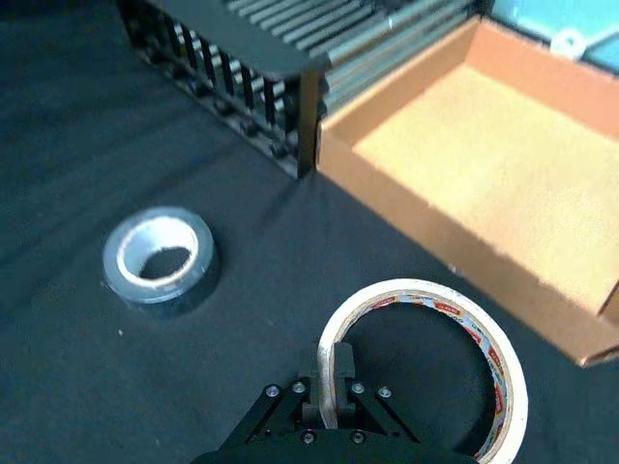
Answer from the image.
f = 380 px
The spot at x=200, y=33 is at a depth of 21.3 centimetres.
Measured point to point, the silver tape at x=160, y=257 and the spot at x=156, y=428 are 9.5 centimetres apart.
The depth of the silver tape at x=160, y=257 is 23.0 centimetres.
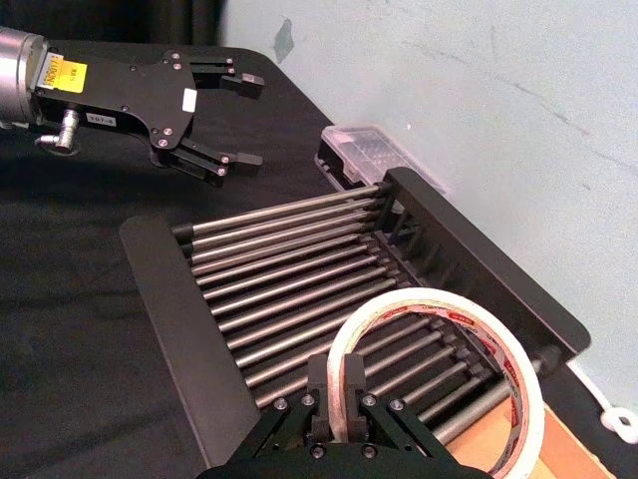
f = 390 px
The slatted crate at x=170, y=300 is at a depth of 22.4 centimetres.
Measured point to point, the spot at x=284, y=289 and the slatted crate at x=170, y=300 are 13.1 centimetres apart.
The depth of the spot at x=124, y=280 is 32.6 centimetres.
